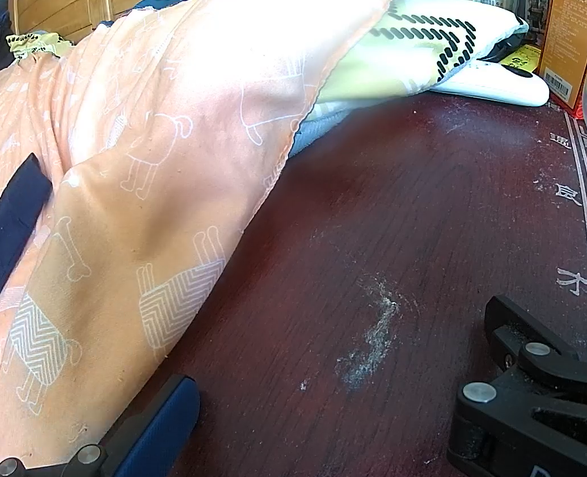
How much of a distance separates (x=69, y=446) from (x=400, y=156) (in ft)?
0.58

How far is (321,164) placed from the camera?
161mm

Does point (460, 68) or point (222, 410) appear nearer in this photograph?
point (222, 410)

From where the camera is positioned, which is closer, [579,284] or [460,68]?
[579,284]

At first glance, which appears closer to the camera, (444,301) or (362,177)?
(444,301)

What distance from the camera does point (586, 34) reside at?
158 millimetres

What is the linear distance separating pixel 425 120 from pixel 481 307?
0.12 meters

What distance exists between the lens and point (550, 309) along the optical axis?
0.10 m

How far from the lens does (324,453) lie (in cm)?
8.1

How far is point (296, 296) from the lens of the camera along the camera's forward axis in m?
0.12

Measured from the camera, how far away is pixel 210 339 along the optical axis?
109 mm

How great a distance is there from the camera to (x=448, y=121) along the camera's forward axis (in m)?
0.18

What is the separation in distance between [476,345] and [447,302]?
1.8 cm

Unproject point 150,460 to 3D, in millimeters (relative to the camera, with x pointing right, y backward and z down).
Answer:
(-38, -68, 52)

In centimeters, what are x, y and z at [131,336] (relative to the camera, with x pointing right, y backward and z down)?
(-5.0, -9.5, 2.8)

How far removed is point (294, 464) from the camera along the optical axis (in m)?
0.08

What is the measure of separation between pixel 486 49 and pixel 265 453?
0.23 m
